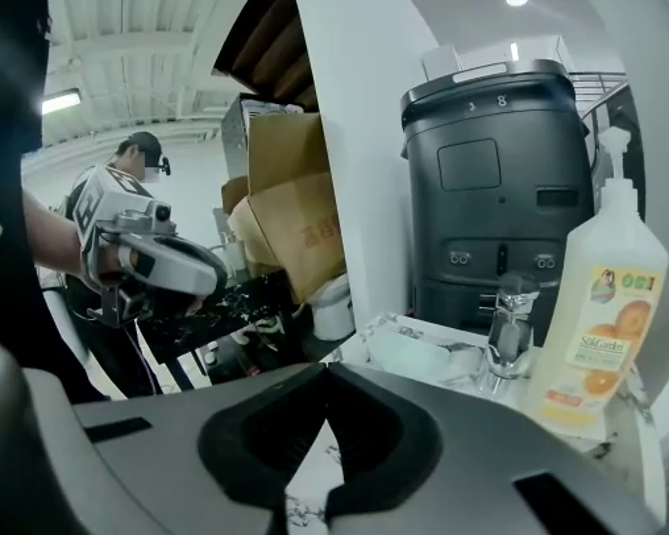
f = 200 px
Operator: As seen in the photo, which lies farther from the camera: the pale soap dish near (412, 355) or the chrome faucet near (511, 316)?
A: the chrome faucet
B: the pale soap dish
Robot: B
Operator: Which lies at a shorter distance from the camera: the spot at pixel (373, 376) or the spot at pixel (196, 206)?
A: the spot at pixel (373, 376)
B: the spot at pixel (196, 206)
Robot: A
Operator: Camera distance of the spot at pixel (227, 312)?
A: 0.585 meters
B: 0.311 meters
C: 1.102 meters
Robot: A
Operator: is the spot at pixel (196, 297) behind the spot at pixel (240, 150) depth-wise
A: No
B: Yes
Robot: A
Operator: Depth-wise, the spot at pixel (489, 135) or the spot at pixel (411, 131): which comes first?
A: the spot at pixel (489, 135)
B: the spot at pixel (411, 131)
Robot: A
Operator: what is distance between the pale soap dish near (412, 355) and the spot at pixel (240, 150)
A: 6.965 meters
B: 1.657 meters
C: 14.278 meters
D: 3.397 meters
Robot: B
Operator: Using depth, how far is the spot at pixel (227, 312) from the spot at pixel (196, 206)?
A: 4.065 meters
B: 2.754 meters
Robot: B
